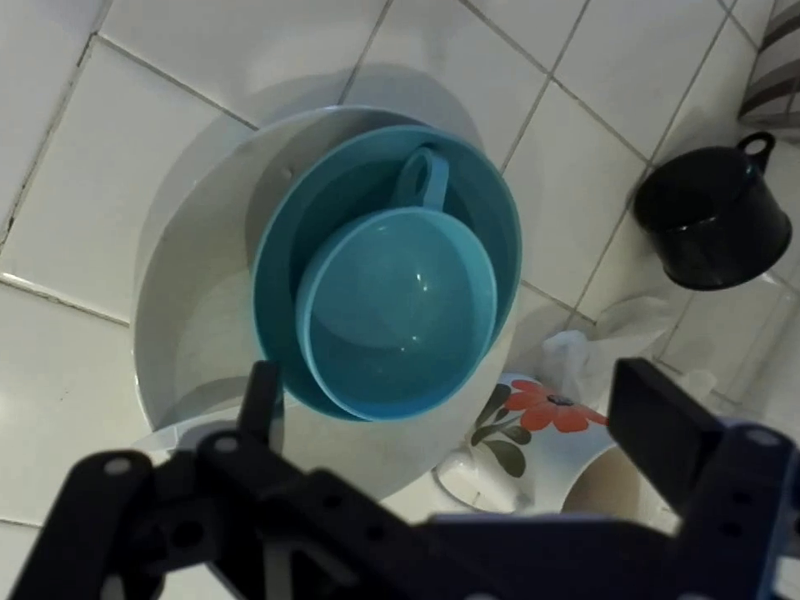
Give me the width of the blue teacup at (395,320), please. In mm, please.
Looks like 101 mm.
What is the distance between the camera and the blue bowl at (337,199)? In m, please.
Depth: 0.285 m.
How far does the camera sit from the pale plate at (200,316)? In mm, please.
That's 294 mm.
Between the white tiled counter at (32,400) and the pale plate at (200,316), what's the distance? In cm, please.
Just about 8.6 cm.
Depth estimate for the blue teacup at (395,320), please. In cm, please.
Estimated at 32.1 cm.
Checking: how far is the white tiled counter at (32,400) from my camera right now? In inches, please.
11.3 in or so.
